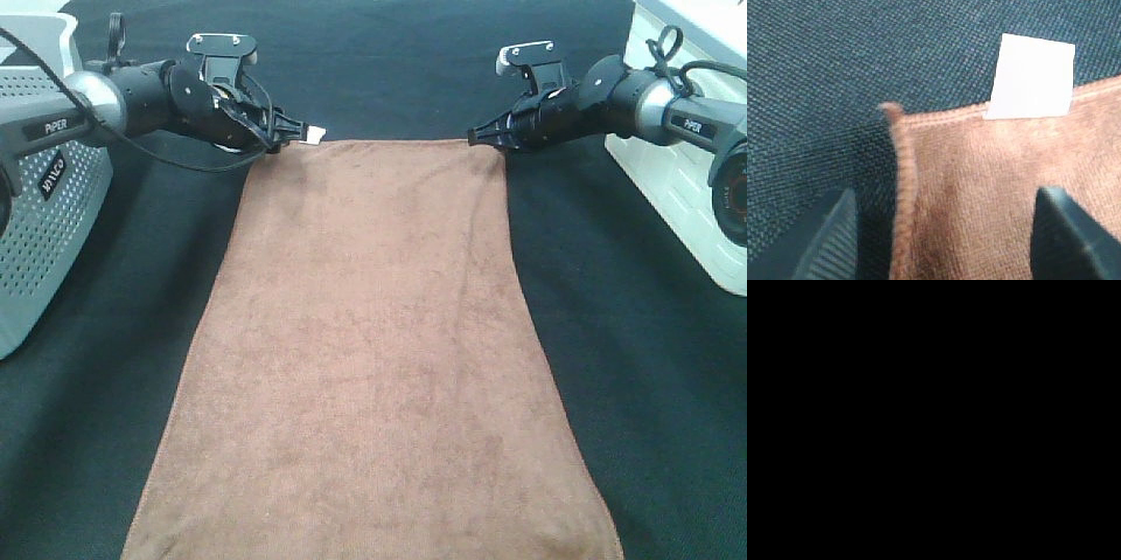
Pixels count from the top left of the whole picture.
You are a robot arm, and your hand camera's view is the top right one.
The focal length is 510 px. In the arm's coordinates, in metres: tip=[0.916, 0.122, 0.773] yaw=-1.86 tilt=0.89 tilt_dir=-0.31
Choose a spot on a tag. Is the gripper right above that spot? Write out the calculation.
Tag: pixel (1031, 77)
Going straight down, the gripper lands at: (937, 259)
Gap right in the picture: about 0.033 m
Gap up in the picture: about 0.064 m
Picture right, in the arm's axes = (cos(yaw), sin(yaw)) = (cos(-1.86), sin(-1.86)) = (-0.285, -0.958)
Picture up, in the arm's axes = (-sin(yaw), cos(yaw)) = (0.958, -0.285)
Move = gap right * picture right + gap up * picture up = 0.033 * (-0.285, -0.958) + 0.064 * (0.958, -0.285) = (0.052, -0.050) m
Goal = tip + move = (0.916, 0.122) + (0.052, -0.050) = (0.968, 0.072) m
Length of the move = sqrt(0.052^2 + (-0.050)^2) = 0.072 m
Lined up (within 0.02 m)? 0.072 >= 0.02, so no
